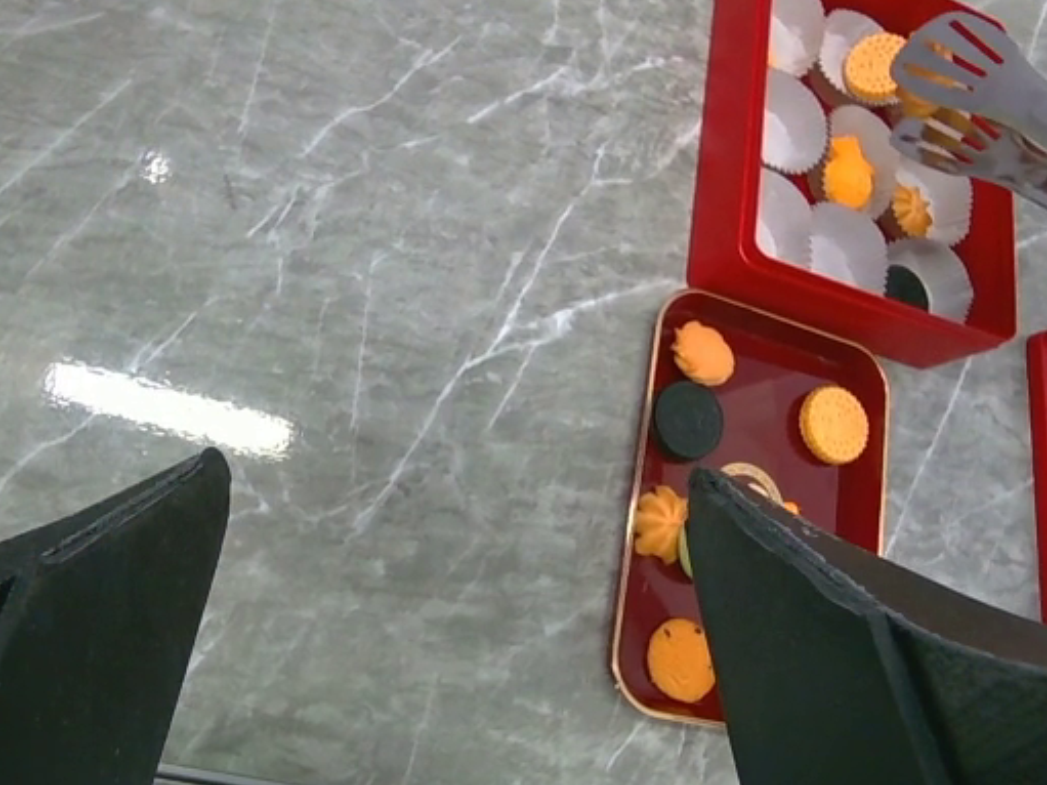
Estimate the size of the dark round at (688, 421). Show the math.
Real span: about 4.5 cm
Edge pixels: (688, 382), (688, 460)
Apparent span = 460 - 382 = 78 px
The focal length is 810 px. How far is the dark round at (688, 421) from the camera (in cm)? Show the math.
Depth = focal length * real span / apparent span = 810 * 4.5 / 78 = 46.7 cm
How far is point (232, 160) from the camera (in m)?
0.42
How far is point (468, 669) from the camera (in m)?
0.40
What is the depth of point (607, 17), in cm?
52.6
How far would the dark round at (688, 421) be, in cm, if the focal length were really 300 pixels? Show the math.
Depth = focal length * real span / apparent span = 300 * 4.5 / 78 = 17.3 cm
